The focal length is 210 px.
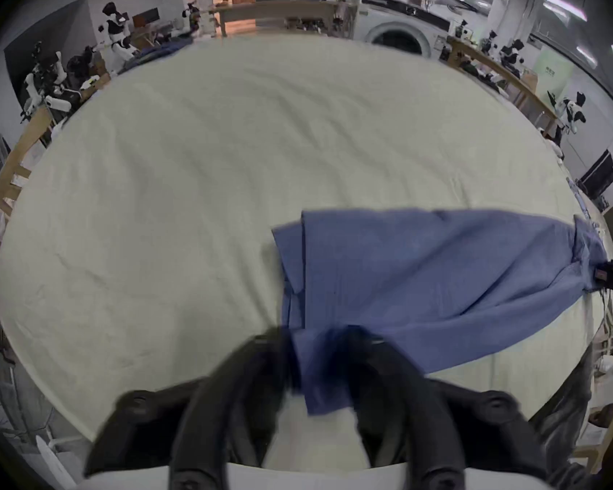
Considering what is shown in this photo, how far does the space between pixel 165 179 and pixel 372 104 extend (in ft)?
0.955

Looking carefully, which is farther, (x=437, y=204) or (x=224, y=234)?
(x=437, y=204)

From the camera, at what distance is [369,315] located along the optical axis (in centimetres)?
14.9

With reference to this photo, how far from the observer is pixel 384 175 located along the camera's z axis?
18.9 cm

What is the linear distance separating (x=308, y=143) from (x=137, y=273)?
20.4cm

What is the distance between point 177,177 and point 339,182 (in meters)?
0.158

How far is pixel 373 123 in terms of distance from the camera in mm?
227

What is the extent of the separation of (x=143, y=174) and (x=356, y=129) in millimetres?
251

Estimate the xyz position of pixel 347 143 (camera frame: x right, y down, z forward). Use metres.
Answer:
(0.044, -0.110, 0.204)

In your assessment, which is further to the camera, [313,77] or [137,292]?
[313,77]

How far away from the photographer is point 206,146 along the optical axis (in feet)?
0.624

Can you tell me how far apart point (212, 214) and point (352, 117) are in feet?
0.674

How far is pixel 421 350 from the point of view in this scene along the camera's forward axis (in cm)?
14.4

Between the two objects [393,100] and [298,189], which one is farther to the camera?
[393,100]

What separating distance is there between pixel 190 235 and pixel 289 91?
25.0 cm

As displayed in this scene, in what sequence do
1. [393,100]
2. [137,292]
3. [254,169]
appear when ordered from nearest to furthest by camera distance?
[137,292] < [254,169] < [393,100]

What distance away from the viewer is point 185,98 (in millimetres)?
240

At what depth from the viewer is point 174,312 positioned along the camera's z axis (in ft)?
0.424

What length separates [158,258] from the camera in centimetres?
14.1

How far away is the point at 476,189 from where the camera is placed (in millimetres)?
197

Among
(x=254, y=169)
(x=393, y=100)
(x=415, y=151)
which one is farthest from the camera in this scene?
(x=393, y=100)

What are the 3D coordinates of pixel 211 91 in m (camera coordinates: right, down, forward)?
(-0.154, -0.243, 0.248)

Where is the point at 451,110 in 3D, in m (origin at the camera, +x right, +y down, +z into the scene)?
(0.295, -0.274, 0.292)
